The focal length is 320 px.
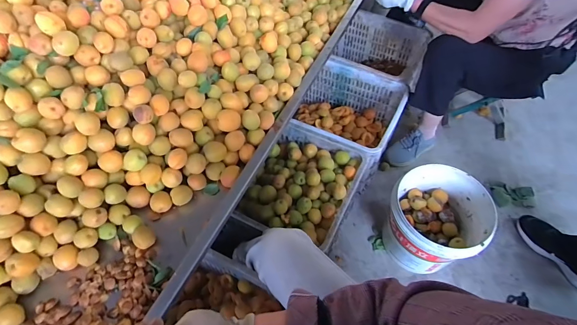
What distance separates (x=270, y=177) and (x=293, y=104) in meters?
0.25

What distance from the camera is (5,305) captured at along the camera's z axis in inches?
21.82

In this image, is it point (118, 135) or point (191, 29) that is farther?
point (191, 29)

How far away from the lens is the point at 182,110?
0.71 meters

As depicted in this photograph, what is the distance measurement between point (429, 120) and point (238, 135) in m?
0.74

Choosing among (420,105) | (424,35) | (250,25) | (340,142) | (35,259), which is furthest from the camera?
(424,35)

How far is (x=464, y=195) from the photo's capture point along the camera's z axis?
35.06 inches

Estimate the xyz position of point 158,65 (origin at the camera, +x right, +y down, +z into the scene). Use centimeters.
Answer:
(-28.5, -21.2, 69.0)

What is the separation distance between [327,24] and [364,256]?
0.76 m

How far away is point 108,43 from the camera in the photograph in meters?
0.65

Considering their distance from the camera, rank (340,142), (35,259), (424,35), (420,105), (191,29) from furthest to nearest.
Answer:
1. (424,35)
2. (420,105)
3. (340,142)
4. (191,29)
5. (35,259)

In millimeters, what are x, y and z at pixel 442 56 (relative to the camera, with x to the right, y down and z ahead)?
(455, -314, 933)

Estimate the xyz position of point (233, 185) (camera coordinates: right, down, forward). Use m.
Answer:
(-0.120, 0.049, 0.685)

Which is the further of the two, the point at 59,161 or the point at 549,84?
the point at 549,84

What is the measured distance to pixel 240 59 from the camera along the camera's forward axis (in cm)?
82.1

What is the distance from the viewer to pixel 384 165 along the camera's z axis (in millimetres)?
1153

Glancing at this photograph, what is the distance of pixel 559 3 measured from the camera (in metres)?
0.80

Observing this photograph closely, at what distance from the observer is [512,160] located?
1.06m

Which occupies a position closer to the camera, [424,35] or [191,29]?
[191,29]

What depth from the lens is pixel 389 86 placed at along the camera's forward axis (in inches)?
43.63

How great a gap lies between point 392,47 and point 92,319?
137.2 cm

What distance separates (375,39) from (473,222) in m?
0.89

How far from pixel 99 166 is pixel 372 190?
33.13 inches
